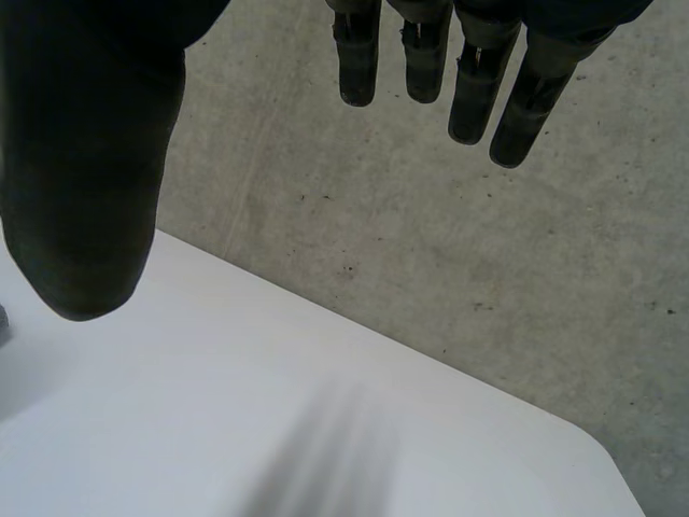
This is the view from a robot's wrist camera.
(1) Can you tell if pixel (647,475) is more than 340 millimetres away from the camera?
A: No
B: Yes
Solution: B: Yes
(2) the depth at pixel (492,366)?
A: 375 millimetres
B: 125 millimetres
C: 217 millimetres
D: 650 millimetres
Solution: D: 650 millimetres
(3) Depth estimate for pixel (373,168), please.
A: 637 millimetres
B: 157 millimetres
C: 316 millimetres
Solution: A: 637 millimetres
